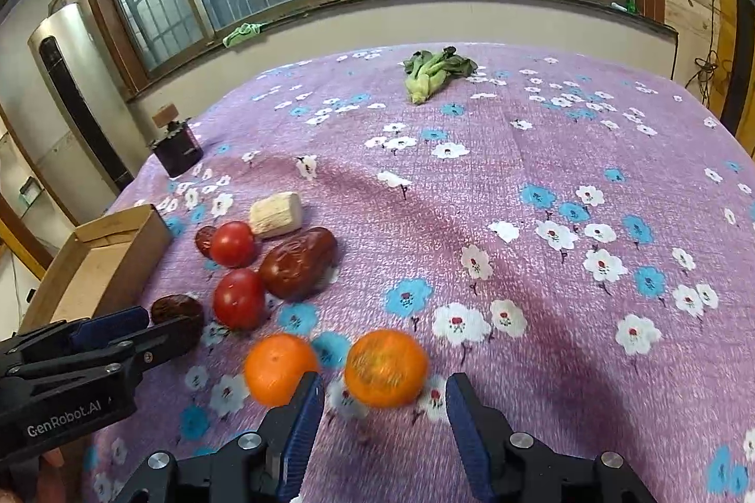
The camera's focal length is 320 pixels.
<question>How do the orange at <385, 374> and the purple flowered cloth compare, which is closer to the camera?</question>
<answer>The orange</answer>
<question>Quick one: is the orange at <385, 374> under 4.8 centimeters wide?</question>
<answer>Yep</answer>
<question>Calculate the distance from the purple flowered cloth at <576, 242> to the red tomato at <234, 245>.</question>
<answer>About 20.5 centimeters</answer>
